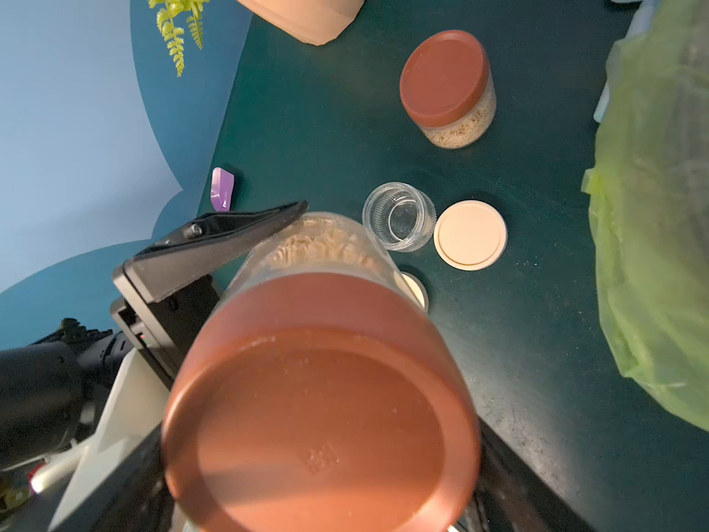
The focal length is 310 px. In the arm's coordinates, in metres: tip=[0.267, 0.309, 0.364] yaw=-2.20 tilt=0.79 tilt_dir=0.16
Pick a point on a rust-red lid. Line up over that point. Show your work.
Rust-red lid: at (322, 447)
Spot straight below the gripper: (311, 434)
Gap right in the image ~ 0.014 m
Gap up in the image ~ 0.006 m, after correcting for the viewing angle (in raw pixels, the point is below the landing spot)
Image right, in the arm's axes = (cos(yaw), sin(yaw)) = (cos(-2.20), sin(-2.20)) = (-0.589, -0.808)
Image up, in the arm's axes = (-sin(yaw), cos(yaw)) = (0.808, -0.589)
Move = gap right * image right + gap up * image up = 0.014 * (-0.589, -0.808) + 0.006 * (0.808, -0.589) = (-0.003, -0.015) m
Target = tip + move = (0.267, 0.309) + (-0.003, -0.015) = (0.264, 0.294) m
Length of the move = sqrt((-0.003)**2 + (-0.015)**2) = 0.015 m
Lined up before moving (within 0.02 m)? 0.015 < 0.02, so yes
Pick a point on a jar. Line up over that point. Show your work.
Jar: at (448, 95)
Spot straight below the gripper: (311, 434)
Gap right in the image ~ -0.005 m, after correcting for the viewing angle (in raw pixels, the point is right of the landing spot)
Gap up in the image ~ 0.211 m
Image right, in the arm's axes = (cos(yaw), sin(yaw)) = (cos(-2.20), sin(-2.20)) = (-0.589, -0.808)
Image up, in the arm's axes = (-sin(yaw), cos(yaw)) = (0.808, -0.589)
Move = gap right * image right + gap up * image up = -0.005 * (-0.589, -0.808) + 0.211 * (0.808, -0.589) = (0.173, -0.120) m
Target = tip + move = (0.267, 0.309) + (0.173, -0.120) = (0.440, 0.189) m
Length of the move = sqrt(0.173**2 + (-0.120)**2) = 0.211 m
Lined up before moving (within 0.02 m)? 0.211 >= 0.02, so no
